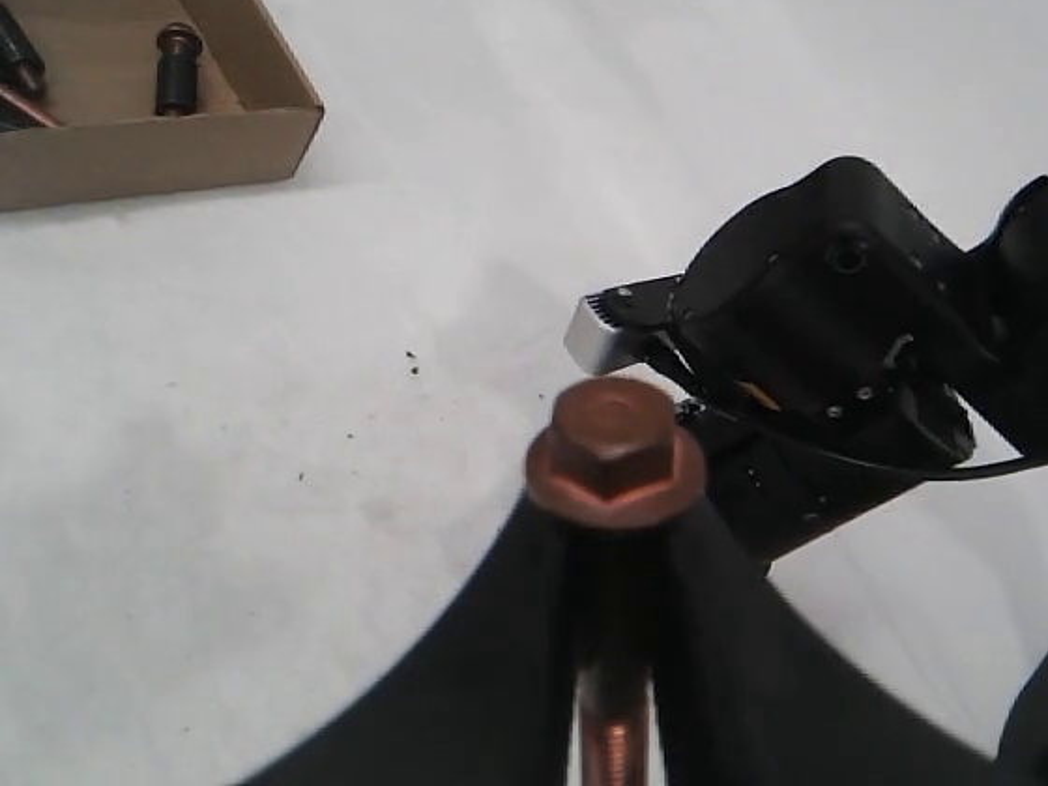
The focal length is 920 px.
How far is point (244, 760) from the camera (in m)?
0.306
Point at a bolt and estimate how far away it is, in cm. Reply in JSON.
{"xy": [612, 466], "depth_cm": 9.7}
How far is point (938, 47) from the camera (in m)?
0.808
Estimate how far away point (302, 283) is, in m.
0.429
